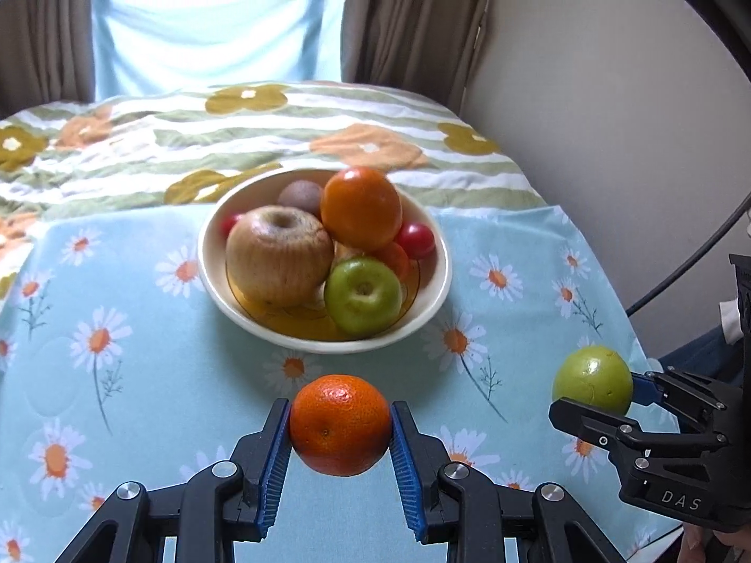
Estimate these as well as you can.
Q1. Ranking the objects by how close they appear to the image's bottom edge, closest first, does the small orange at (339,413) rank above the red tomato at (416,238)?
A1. yes

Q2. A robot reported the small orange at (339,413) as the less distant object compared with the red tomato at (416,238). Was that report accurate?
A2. yes

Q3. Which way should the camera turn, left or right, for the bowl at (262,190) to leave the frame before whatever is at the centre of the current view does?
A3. right

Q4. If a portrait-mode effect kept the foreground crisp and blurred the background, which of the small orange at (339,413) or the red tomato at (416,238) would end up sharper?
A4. the small orange

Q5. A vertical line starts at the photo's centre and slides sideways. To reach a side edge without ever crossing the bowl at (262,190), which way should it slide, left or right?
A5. right

